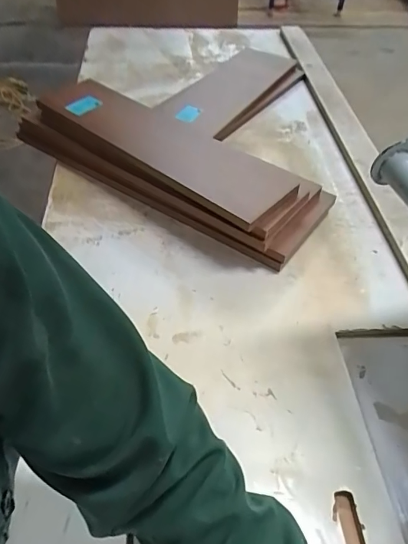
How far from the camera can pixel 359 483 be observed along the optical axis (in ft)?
1.52

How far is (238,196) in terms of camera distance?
751mm

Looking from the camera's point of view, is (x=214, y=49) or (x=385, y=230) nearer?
(x=385, y=230)

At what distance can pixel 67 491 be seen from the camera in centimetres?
29.7

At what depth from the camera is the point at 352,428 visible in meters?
0.51

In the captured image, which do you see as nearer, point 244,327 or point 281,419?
point 281,419

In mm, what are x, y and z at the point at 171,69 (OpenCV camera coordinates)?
(-92, -568, 1220)

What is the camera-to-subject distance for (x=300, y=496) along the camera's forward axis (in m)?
0.46

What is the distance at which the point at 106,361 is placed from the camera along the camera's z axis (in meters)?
0.27

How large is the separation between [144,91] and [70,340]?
104.7 cm

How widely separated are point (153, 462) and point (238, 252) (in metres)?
0.46

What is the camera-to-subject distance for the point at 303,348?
576mm

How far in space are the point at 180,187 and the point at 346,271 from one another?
291 millimetres

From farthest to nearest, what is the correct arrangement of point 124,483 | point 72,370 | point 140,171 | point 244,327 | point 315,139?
1. point 315,139
2. point 140,171
3. point 244,327
4. point 124,483
5. point 72,370

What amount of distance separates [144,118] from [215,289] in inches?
14.75

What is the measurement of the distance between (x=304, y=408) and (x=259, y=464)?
8.9cm

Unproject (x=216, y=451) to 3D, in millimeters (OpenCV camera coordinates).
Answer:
(9, 132, 320)

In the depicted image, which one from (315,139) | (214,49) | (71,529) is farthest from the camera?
(214,49)

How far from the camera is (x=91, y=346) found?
269 mm

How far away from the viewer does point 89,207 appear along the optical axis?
803 mm

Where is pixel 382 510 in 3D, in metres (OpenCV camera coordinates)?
(0.182, 0.243, 0.444)

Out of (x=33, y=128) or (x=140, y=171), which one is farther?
(x=33, y=128)

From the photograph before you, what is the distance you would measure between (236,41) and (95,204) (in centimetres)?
95.2
